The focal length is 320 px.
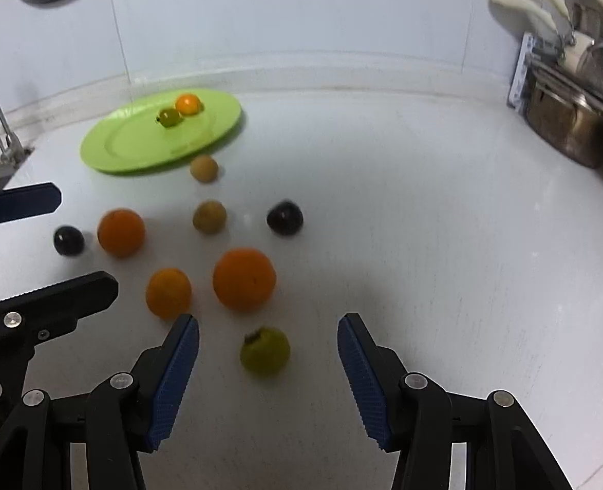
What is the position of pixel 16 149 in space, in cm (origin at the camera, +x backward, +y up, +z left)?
(-35.1, 16.0, 47.5)

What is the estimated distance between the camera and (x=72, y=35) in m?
0.321

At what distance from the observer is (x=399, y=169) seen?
0.320m

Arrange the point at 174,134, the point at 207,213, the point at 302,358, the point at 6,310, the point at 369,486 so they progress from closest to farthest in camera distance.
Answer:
the point at 6,310 < the point at 369,486 < the point at 302,358 < the point at 207,213 < the point at 174,134

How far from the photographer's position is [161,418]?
6.7cm

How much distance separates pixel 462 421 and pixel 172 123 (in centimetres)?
41.7

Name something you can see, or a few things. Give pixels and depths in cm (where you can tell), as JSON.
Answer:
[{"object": "dark fruit", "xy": [69, 240], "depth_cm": 21.6}, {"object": "steel pot", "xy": [571, 127]}, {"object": "yellow-green fruit", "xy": [264, 350], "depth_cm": 16.4}]

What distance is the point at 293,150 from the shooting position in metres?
0.337

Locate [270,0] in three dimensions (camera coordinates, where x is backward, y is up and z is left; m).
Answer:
(-0.358, 0.354, 0.034)

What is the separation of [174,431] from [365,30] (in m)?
0.542

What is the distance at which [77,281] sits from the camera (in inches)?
3.83

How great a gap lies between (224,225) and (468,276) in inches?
8.04

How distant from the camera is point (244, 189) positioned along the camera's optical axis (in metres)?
0.290

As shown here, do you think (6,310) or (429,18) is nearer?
(6,310)

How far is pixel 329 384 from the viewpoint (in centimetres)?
17.3

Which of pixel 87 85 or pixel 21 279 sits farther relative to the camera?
pixel 87 85

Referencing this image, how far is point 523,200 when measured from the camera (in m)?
0.298

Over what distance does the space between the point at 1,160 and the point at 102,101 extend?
24.2 cm
